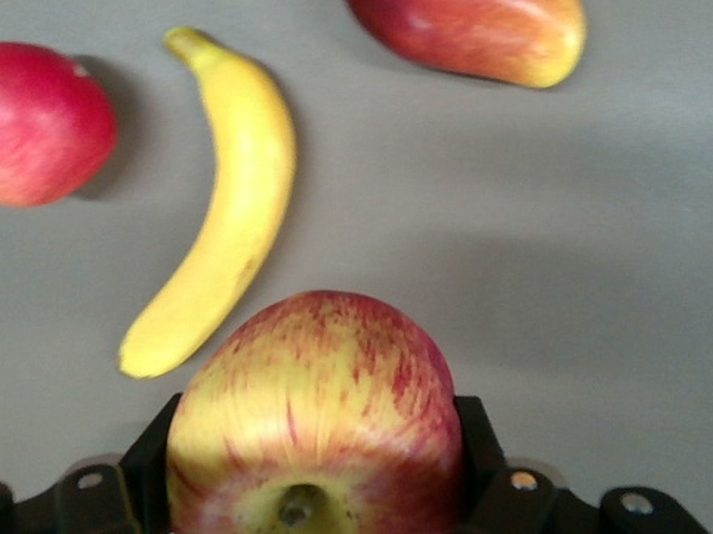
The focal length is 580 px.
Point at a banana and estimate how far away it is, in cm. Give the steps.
Pixel: (246, 110)
Edges: (194, 351), (237, 53)
Span in the image = √((237 - 194)² + (351 - 53)²) = 301 px
Physical span ≈ 15.6 cm
Depth = focal length · physical span / span in the image = 580 · 15.6 / 301 = 30.1 cm
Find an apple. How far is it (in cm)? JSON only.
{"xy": [315, 451], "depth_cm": 10.9}
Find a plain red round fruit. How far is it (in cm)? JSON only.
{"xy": [19, 119], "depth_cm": 25.1}
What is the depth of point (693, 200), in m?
0.305
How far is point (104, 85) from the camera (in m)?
0.311
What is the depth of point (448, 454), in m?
0.119
